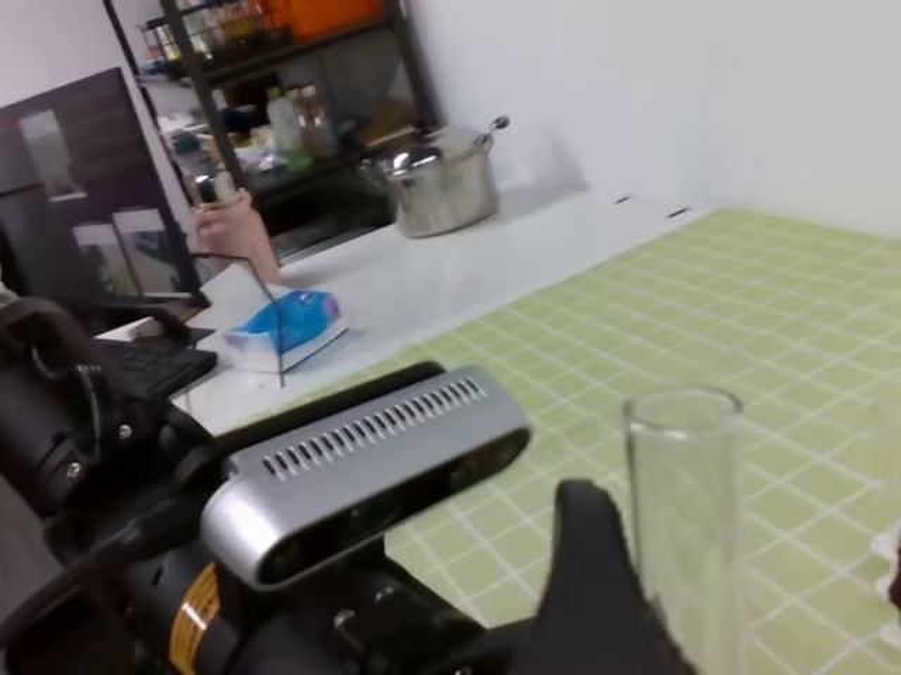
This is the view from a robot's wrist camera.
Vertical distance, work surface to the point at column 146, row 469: 10 inches
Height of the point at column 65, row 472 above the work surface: 10 inches
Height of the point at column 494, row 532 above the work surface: 0 inches
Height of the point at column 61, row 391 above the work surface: 11 inches
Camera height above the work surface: 14 inches
